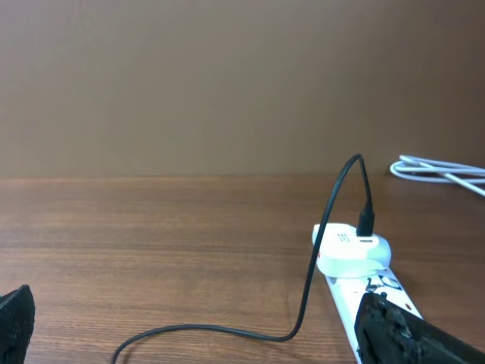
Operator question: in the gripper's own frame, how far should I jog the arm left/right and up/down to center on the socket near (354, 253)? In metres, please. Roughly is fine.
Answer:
right 0.15 / down 0.12
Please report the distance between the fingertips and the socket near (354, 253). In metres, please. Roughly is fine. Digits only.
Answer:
0.28
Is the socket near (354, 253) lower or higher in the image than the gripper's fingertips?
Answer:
higher
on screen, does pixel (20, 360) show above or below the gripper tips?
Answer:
below
